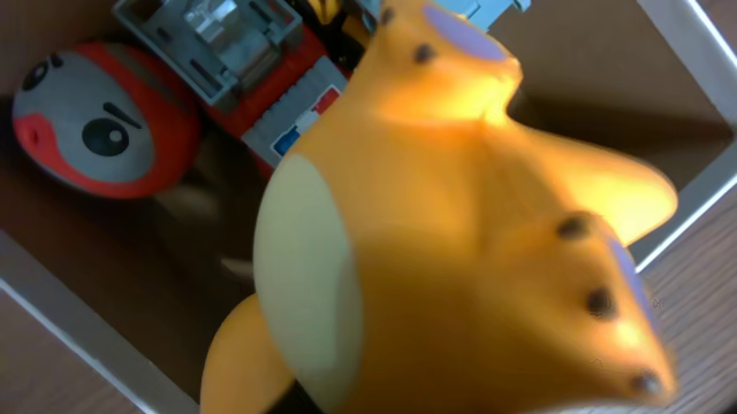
When pixel (633, 115) and pixel (118, 322) are compared by camera distance, the farther is pixel (633, 115).
Between pixel (713, 131) and pixel (574, 54), the greater distance from the camera belongs to pixel (574, 54).
The z-distance from the camera to pixel (81, 150) is 121 mm.
Pixel (402, 350) is at a depth of 62 mm.
The real-world distance between pixel (402, 350) and pixel (633, 115) is approximately 138 mm.
Measured from the camera, pixel (668, 144) is 135 mm away.
